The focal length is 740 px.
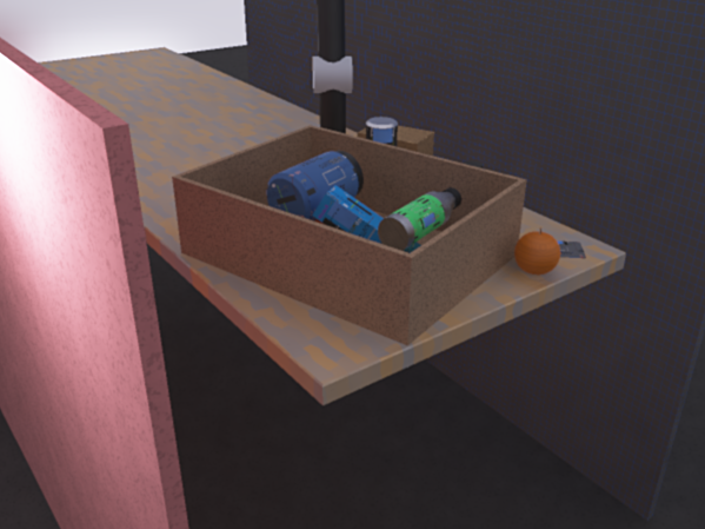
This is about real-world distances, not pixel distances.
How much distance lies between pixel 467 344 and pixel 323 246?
112.8 centimetres

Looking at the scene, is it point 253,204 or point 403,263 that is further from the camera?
point 253,204

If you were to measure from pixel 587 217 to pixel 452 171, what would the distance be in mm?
531

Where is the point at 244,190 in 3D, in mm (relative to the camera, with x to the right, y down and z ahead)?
(-168, -116, 1158)

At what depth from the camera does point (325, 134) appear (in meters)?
1.231

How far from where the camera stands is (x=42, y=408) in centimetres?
127.3

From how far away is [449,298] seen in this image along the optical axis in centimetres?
94.5

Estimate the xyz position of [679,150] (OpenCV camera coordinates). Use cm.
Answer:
(58.6, -20.5, 130.2)

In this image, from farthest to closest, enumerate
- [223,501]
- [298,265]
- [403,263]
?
1. [223,501]
2. [298,265]
3. [403,263]

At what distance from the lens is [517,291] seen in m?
1.002

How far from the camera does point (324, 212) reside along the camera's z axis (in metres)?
0.986

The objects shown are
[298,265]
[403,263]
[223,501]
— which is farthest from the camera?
[223,501]

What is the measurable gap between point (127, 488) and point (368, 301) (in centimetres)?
35.7

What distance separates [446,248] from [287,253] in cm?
20.7

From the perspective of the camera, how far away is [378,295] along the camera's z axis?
88.5 centimetres

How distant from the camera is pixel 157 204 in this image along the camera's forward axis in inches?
49.40

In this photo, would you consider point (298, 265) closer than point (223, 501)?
Yes

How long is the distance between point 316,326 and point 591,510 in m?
1.035

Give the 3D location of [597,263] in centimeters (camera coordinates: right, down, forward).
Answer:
(36.1, -0.2, 107.5)

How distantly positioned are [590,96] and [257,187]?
69.4 centimetres

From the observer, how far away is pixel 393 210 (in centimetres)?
120.2

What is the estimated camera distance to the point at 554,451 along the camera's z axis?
5.883 ft
